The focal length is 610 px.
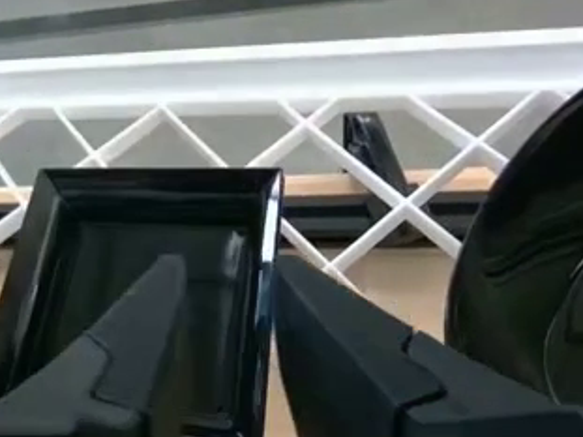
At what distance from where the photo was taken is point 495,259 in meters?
0.132

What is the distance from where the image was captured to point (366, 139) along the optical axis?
29.6cm

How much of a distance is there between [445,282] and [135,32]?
4.992 ft

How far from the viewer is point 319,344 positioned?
0.083 meters

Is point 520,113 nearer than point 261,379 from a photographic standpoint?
No

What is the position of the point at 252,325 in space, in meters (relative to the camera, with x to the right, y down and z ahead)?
(-0.009, 0.023, 0.134)

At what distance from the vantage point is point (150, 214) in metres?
0.152

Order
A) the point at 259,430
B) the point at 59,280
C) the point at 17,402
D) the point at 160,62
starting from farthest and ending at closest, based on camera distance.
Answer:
the point at 160,62 > the point at 59,280 > the point at 259,430 > the point at 17,402

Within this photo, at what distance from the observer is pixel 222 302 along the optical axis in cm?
14.1

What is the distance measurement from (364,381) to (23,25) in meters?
1.910

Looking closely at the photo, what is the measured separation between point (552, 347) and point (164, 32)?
1635mm

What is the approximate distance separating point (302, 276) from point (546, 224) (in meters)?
0.064

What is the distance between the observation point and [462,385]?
0.221 ft

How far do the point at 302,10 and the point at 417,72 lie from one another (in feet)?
5.035

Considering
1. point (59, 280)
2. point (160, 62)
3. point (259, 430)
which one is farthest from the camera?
point (160, 62)

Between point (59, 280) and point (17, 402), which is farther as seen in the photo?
point (59, 280)

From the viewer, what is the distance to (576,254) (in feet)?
0.443

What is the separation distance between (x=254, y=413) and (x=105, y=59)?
0.113 metres

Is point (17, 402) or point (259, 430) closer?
point (17, 402)

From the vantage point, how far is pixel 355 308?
0.086 meters

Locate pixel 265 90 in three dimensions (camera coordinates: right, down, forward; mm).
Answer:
(-8, -36, 172)

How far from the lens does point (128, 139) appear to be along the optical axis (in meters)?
0.169

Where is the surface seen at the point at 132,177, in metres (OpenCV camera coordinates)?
(-0.041, -0.010, 0.151)
